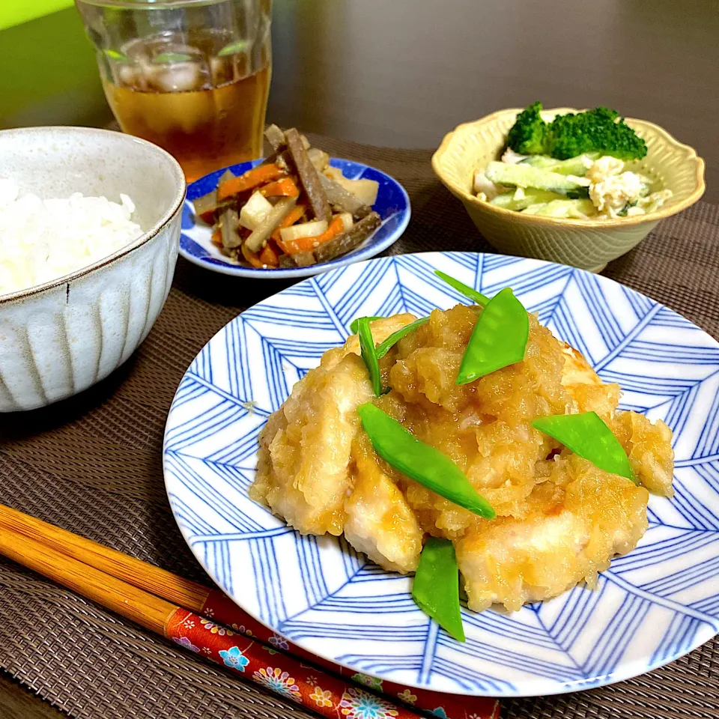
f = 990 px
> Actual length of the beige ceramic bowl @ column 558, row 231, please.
4.5 inches
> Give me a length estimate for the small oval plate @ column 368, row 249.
4.3 inches
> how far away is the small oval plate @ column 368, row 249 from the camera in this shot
17.3 inches
